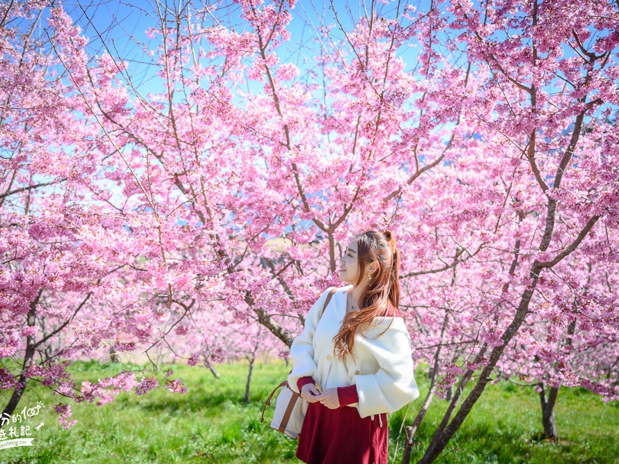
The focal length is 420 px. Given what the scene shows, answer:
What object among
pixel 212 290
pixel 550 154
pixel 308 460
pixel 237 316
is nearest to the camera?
pixel 308 460

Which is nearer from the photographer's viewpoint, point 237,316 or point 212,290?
point 212,290

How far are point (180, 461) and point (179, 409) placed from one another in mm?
3060

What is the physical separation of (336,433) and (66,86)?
5362 mm

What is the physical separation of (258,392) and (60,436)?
3.98 m

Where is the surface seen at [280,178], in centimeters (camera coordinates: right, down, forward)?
(-32, -59, 460)

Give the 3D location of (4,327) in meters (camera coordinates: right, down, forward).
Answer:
(-3.32, 1.04, 4.46)

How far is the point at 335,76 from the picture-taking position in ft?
15.1

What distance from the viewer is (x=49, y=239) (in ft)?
15.4

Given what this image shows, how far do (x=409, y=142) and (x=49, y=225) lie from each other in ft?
11.6

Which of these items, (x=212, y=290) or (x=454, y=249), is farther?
(x=454, y=249)

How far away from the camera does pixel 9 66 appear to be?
14.9ft

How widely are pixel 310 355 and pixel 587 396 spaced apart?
1056 centimetres

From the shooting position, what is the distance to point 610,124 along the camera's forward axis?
14.0ft

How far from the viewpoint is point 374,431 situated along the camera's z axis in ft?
6.45

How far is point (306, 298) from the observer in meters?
4.07

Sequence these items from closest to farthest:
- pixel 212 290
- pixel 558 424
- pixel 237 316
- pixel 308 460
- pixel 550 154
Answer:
pixel 308 460
pixel 212 290
pixel 237 316
pixel 550 154
pixel 558 424

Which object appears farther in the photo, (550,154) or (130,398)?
(130,398)

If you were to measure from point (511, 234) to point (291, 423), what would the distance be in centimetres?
377

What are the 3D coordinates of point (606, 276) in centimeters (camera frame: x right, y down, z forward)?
(450, 68, 646)

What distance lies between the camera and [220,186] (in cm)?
434

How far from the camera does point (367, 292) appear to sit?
2.03m

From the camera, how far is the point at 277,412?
215 centimetres
